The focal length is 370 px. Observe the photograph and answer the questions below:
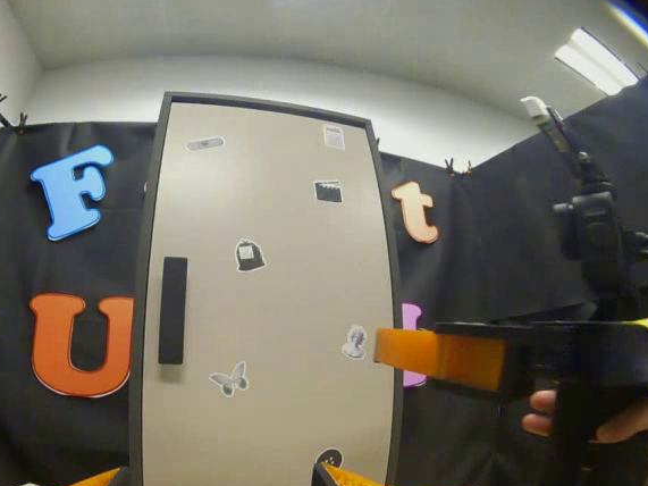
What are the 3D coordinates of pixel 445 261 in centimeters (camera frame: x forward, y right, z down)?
(131.1, 45.7, 6.1)

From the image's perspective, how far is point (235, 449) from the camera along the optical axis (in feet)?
1.273

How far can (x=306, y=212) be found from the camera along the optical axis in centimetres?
57.5

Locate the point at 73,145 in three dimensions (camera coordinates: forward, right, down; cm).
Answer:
(100.9, -82.6, -43.6)

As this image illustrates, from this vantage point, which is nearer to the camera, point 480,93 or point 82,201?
point 82,201

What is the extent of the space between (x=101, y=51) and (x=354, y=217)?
2356mm

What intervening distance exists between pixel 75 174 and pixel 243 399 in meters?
1.011

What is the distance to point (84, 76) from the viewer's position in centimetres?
171.5

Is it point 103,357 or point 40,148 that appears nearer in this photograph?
point 103,357

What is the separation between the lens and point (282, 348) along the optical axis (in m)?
0.471

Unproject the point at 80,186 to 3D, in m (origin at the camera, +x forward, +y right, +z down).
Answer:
(0.945, -0.739, -0.239)

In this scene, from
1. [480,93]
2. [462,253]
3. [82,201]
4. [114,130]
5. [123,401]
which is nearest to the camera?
[123,401]

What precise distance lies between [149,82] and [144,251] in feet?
6.269

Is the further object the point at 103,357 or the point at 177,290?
the point at 103,357

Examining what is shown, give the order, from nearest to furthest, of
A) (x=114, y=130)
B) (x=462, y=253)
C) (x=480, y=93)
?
(x=114, y=130) → (x=462, y=253) → (x=480, y=93)

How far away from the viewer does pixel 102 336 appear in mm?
745

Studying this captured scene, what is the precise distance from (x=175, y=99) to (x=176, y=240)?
0.340 metres

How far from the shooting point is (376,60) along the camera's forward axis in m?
2.152

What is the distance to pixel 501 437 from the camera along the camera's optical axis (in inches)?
39.53

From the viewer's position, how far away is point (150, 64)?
1873 mm

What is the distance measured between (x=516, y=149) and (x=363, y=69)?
1362 mm

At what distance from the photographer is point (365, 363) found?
513 millimetres

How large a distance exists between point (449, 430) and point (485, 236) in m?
0.802
